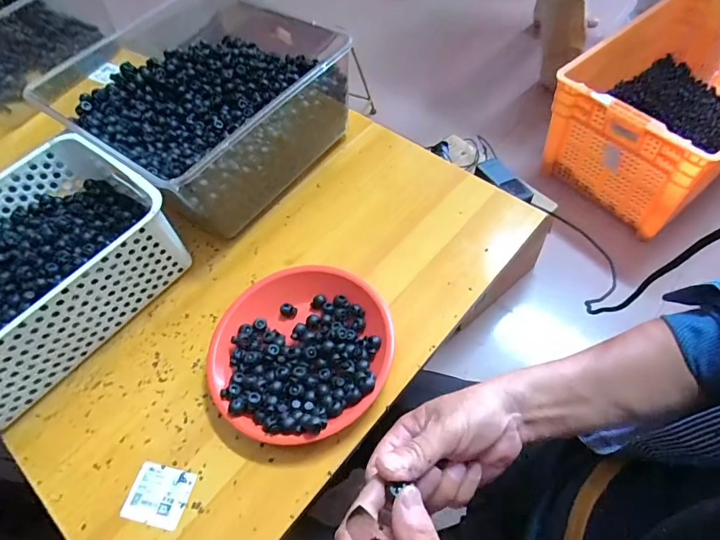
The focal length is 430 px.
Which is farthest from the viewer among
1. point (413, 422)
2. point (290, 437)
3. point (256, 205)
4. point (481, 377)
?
point (481, 377)

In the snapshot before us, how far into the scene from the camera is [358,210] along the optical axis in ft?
1.981

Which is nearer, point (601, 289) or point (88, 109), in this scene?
point (88, 109)

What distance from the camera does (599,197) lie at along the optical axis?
1.119m

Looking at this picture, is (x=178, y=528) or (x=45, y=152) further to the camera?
(x=45, y=152)

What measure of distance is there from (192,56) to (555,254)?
0.836 m

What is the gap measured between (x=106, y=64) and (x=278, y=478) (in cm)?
83.4

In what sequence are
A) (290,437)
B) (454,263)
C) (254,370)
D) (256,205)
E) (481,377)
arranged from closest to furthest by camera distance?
(290,437), (254,370), (454,263), (256,205), (481,377)

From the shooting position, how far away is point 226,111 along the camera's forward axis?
2.129ft

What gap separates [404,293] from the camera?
1.672 ft

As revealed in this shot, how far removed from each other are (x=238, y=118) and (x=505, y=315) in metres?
0.728

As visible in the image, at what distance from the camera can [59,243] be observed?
1.750 ft

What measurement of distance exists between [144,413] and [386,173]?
16.28 inches

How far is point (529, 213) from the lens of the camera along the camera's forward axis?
21.86 inches

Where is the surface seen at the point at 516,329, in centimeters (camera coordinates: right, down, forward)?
(38.6, 14.5, 102.7)

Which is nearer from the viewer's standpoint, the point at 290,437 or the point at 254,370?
the point at 290,437

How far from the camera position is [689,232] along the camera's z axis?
125.5 cm

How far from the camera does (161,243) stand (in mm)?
513

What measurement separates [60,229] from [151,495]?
323mm

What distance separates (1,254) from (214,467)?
0.342 meters

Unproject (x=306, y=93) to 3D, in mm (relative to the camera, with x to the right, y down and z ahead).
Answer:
(-64, -222, 563)

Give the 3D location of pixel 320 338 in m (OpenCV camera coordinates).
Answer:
(-0.040, 0.074, 0.473)

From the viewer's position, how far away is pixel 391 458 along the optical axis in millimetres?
286
